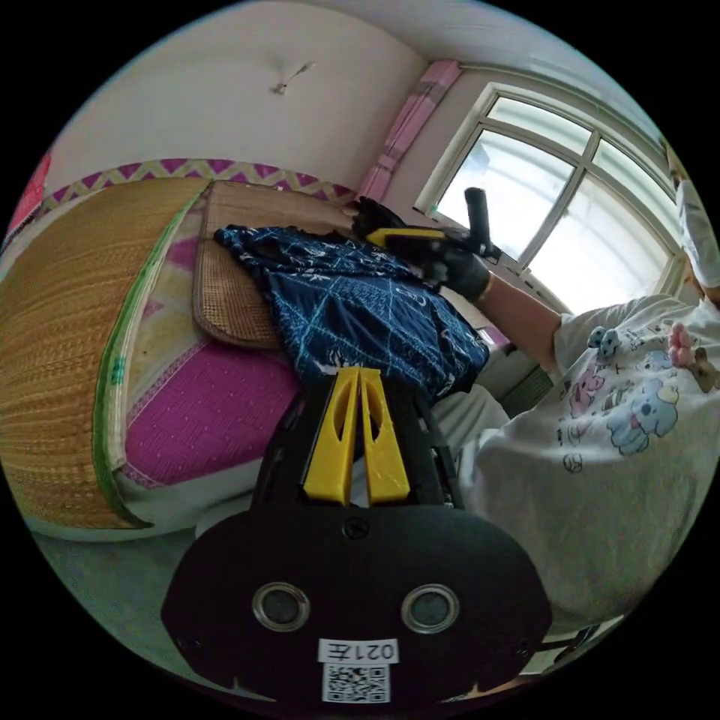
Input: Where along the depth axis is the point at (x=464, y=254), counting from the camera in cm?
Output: Approximately 27.0 cm.
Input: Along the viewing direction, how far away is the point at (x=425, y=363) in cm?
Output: Approximately 33.9 cm.
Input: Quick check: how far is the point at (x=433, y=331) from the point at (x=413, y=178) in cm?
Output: Approximately 190.9 cm.
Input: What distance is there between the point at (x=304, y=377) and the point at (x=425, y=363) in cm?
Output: Approximately 20.7 cm.
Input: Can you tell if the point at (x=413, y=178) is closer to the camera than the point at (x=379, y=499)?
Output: No.
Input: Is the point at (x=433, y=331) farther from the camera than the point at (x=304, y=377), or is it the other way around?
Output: The point at (x=433, y=331).
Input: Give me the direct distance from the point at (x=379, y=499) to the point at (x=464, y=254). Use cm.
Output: Approximately 33.1 cm.
